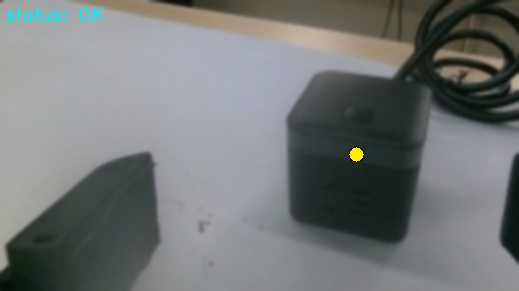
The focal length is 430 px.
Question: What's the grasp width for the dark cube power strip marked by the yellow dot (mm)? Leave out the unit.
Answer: 56

